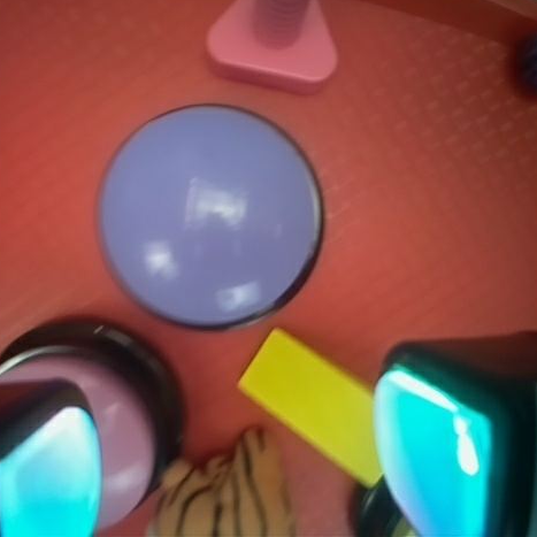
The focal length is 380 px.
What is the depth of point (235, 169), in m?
0.132
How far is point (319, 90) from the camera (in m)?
0.160
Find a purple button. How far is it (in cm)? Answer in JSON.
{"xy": [212, 216], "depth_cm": 13.2}
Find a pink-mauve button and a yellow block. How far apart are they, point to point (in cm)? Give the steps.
Pink-mauve button: at (115, 428), depth ≈ 13.7 cm
Yellow block: at (315, 401), depth ≈ 15.3 cm
Offset across the image ≈ 7.7 cm
Depth offset = 15.3 − 13.7 = 1.6 cm
Straight-line distance = √(offset across the image² + depth offset²) = √(7.7² + 1.6²) = 7.9 cm
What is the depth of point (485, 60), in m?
0.162
